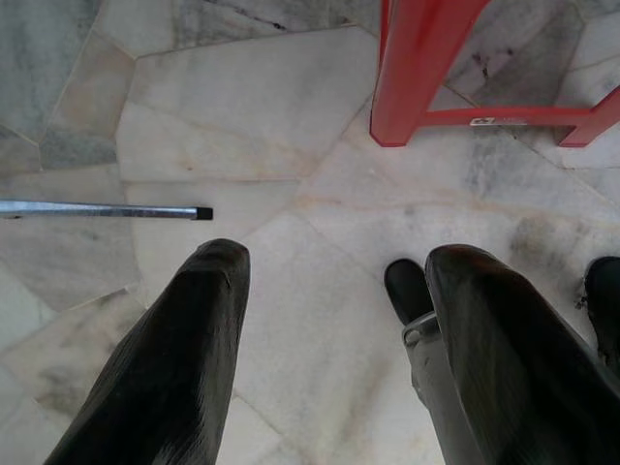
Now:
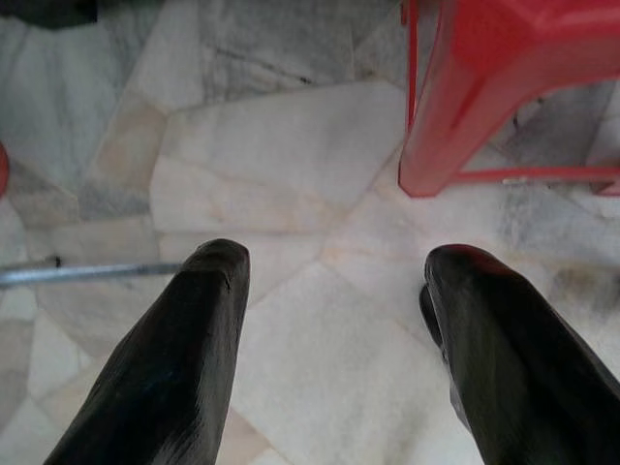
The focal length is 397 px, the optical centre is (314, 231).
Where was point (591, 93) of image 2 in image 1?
[558, 46]
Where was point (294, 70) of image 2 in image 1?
[268, 15]
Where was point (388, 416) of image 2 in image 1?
[355, 362]
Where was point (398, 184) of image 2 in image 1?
[369, 133]
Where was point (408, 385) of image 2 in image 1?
[374, 332]
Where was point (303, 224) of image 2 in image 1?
[274, 173]
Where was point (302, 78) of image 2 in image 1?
[276, 24]
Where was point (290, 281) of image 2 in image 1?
[259, 230]
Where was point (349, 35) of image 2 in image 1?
out of view
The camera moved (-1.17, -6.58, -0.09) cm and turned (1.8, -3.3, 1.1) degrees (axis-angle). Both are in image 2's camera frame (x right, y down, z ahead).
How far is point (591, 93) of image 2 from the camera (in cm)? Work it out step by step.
Same point in image 1: (558, 46)
Lens distortion: small
Corrected for the turn = (558, 46) rotated by (-1.8, 3.3, -1.1) degrees = (583, 49)
Parallax in y = 49 - 93 = -44 px
Pixels from centre = 49 - 231 = -182 px
Depth = (focal length * move down - pixels from centre * move ahead) / parallax = (397 * (-6.58) - (-182) * (-0.09)) / (-44) = (-2612.26 - 16.38) / (-44) = -2628.64 / (-44) = 59.7 cm
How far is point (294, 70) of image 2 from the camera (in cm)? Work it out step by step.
Same point in image 1: (268, 15)
Lens distortion: small
Corrected for the turn = (268, 15) rotated by (-1.8, 3.3, -1.1) degrees = (288, 33)
Parallax in y = 33 - 70 = -37 px
Pixels from centre = 33 - 231 = -198 px
Depth = (focal length * move down - pixels from centre * move ahead) / parallax = (397 * (-6.58) - (-198) * (-0.09)) / (-37) = (-2612.26 - 17.82) / (-37) = -2630.08 / (-37) = 71.1 cm
